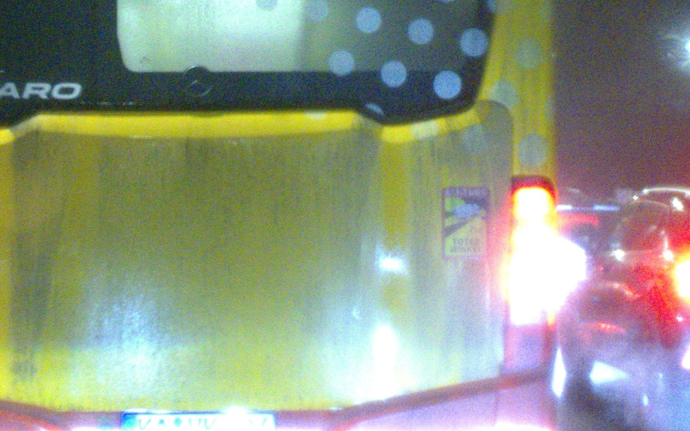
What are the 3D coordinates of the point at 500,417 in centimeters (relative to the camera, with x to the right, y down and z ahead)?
(53, 68, 541)

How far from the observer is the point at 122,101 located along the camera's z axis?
5.33 meters

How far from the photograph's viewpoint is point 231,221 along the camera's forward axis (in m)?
5.34

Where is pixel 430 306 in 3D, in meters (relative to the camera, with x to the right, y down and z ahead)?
(0.29, 0.30, 5.39)

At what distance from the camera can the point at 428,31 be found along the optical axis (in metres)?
5.40

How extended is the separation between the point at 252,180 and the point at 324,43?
0.52 m

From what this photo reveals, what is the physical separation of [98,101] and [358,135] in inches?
34.8

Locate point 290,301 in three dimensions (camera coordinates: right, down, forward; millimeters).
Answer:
(-183, 288, 5363)

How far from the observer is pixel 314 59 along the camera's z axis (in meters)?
5.36

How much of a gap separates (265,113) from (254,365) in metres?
0.84

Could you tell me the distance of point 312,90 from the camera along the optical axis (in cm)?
539

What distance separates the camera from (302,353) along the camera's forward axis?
535 centimetres

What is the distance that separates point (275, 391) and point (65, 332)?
733 mm

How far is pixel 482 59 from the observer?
5.42 m

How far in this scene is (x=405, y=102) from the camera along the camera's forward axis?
5.41m

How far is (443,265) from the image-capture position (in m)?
5.39

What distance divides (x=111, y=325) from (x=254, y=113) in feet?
2.80

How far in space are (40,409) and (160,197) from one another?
818 millimetres
